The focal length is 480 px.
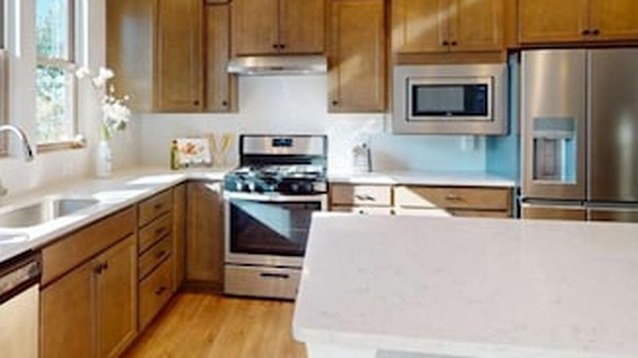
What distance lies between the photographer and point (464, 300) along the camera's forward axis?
121cm

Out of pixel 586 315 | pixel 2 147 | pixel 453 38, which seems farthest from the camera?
pixel 453 38

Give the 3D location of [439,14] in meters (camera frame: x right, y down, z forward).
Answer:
(0.87, -1.23, 3.62)

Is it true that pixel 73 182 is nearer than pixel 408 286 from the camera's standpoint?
No

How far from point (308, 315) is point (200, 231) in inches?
107

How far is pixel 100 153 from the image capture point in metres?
3.25

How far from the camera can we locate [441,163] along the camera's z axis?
4.17 metres

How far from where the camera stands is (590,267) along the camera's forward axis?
1.51 metres

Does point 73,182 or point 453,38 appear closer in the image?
point 73,182

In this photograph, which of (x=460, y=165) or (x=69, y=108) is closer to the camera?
(x=69, y=108)

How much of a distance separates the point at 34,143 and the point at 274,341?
1.85 metres

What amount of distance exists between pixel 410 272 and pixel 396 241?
324mm

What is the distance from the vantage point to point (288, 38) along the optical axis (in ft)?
12.1

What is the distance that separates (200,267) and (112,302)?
4.19 ft

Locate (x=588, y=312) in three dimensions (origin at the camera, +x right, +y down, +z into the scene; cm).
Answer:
(56, 27, 118)

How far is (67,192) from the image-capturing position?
260 centimetres

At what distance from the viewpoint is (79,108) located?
10.6 feet

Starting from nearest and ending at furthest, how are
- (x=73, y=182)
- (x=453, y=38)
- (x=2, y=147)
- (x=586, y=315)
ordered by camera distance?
(x=586, y=315), (x=2, y=147), (x=73, y=182), (x=453, y=38)

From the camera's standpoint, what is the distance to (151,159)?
4.23 meters

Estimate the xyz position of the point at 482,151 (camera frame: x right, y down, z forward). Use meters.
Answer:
(1.27, -0.25, 4.12)

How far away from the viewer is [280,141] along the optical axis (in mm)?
4148

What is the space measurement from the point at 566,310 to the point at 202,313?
262cm

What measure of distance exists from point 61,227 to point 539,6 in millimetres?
3348
